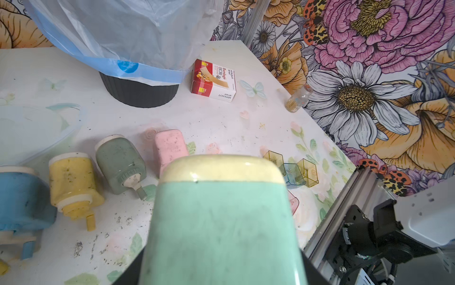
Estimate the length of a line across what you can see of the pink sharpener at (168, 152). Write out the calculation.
Real size: about 5.0 cm
Opposite edges: (158, 154), (187, 150)
Size in pixels = sqrt((187 - 158)^2 + (154 - 150)^2) = 29 px
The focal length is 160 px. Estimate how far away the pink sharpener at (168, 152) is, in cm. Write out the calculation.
Distance = focal length * real size / size in pixels = 160 * 5.0 / 29 = 27.6 cm
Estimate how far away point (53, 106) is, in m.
0.334
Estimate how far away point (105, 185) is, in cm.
29.2
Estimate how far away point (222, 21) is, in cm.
66.1
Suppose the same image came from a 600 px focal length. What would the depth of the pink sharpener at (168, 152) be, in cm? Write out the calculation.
Distance = focal length * real size / size in pixels = 600 * 5.0 / 29 = 103.4 cm
